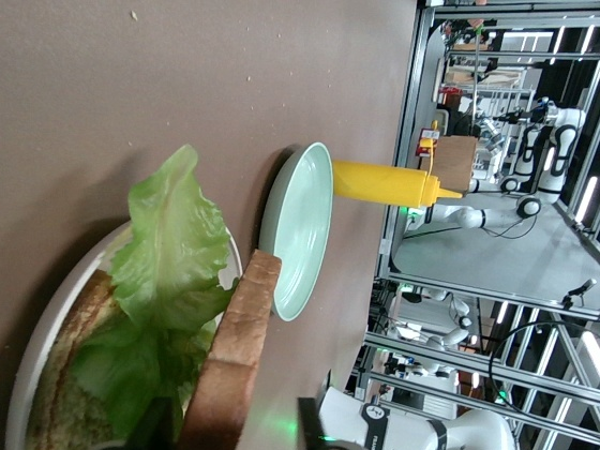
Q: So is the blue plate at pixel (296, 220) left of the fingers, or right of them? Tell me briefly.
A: Right, no doubt.
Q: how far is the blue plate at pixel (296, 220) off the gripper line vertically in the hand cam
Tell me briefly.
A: Looks like 3.2 inches up.
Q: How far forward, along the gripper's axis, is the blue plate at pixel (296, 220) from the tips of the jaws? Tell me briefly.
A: Estimated 13.2 inches.
